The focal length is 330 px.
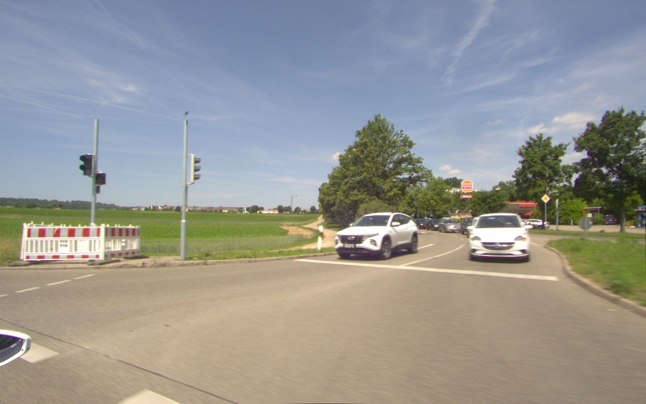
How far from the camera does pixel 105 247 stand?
9.66m

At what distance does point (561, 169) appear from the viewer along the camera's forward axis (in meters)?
39.1

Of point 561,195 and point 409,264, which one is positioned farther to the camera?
point 561,195

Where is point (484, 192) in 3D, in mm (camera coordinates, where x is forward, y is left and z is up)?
(54417, -26483, 2455)

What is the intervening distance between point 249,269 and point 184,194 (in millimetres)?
3286

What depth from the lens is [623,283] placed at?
526 cm

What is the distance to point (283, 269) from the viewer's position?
30.5 feet

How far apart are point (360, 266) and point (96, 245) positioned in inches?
363

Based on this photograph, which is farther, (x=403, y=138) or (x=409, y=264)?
(x=403, y=138)

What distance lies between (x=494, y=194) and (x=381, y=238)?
4966cm

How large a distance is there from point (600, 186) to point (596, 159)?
17.6 ft

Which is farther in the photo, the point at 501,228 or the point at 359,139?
the point at 359,139

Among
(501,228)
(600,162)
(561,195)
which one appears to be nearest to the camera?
(501,228)

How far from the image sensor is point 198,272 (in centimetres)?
875

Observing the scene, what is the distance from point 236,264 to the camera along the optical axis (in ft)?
33.8

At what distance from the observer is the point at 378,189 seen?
33203mm

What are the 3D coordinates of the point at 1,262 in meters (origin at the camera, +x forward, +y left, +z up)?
(9.23, 9.01, -1.44)

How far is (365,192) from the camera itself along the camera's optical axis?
29781 mm

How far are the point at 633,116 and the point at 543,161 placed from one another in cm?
940

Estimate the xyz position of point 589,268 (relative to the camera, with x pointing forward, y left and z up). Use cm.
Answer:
(767, -617, -135)

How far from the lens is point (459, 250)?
577 inches

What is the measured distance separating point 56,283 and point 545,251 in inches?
624

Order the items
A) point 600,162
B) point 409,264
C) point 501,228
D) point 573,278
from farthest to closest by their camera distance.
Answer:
point 600,162, point 501,228, point 409,264, point 573,278
